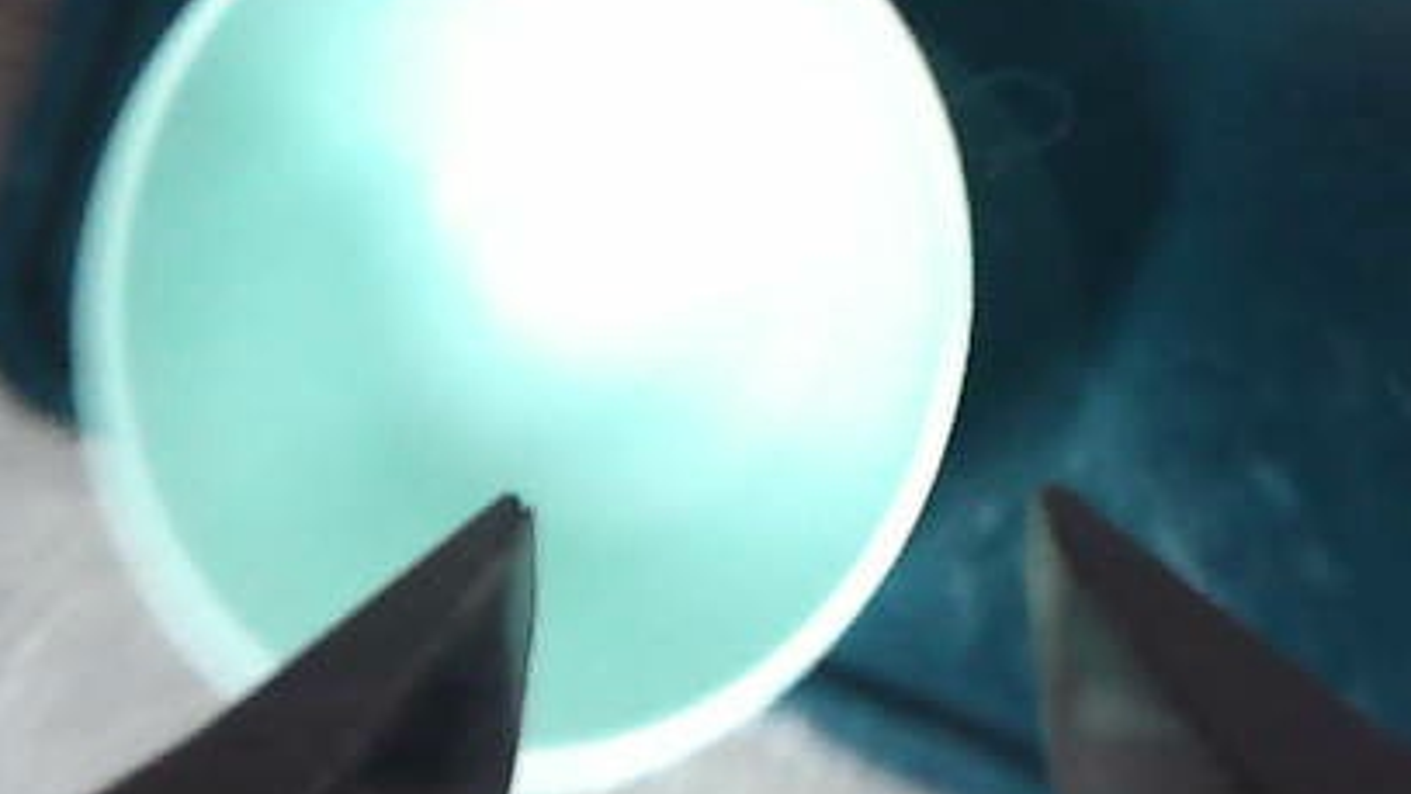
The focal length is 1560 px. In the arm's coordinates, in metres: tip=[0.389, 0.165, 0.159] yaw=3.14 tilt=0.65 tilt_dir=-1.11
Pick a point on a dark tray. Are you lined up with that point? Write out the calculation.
Dark tray: at (1350, 71)
Where the gripper would land if lowered vertically: (947, 525)
Offset right in the picture ≈ 0.049 m
Offset up in the picture ≈ 0.065 m
Picture right, in the arm's axes = (cos(yaw), sin(yaw)) = (cos(3.14), sin(3.14)) = (-1.000, 0.002)
Picture up, in the arm's axes = (-sin(yaw), cos(yaw)) = (-0.002, -1.000)
Move = offset right × picture right + offset up × picture up = 0.049 × (-1.000, 0.002) + 0.065 × (-0.002, -1.000) = (-0.049, -0.065) m
Goal = tip + move = (0.389, 0.165) + (-0.049, -0.065) = (0.340, 0.100) m
Length of the move = √((-0.049)² + (-0.065)²) = 0.081 m
Lined up (within 0.02 m)? 0.081 ≥ 0.02, so no
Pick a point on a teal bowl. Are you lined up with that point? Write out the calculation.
Teal bowl: at (532, 175)
Where the gripper would land if lowered vertically: (947, 525)
Offset right in the picture ≈ -0.077 m
Offset up in the picture ≈ 0.054 m
Picture right, in the arm's axes = (cos(yaw), sin(yaw)) = (cos(3.14), sin(3.14)) = (-1.000, 0.002)
Picture up, in the arm's axes = (-sin(yaw), cos(yaw)) = (-0.002, -1.000)
Move = offset right × picture right + offset up × picture up = -0.077 × (-1.000, 0.002) + 0.054 × (-0.002, -1.000) = (0.077, -0.054) m
Goal = tip + move = (0.389, 0.165) + (0.077, -0.054) = (0.466, 0.111) m
Length of the move = √(0.077² + (-0.054)²) = 0.094 m
Lined up (within 0.02 m)? 0.094 ≥ 0.02, so no
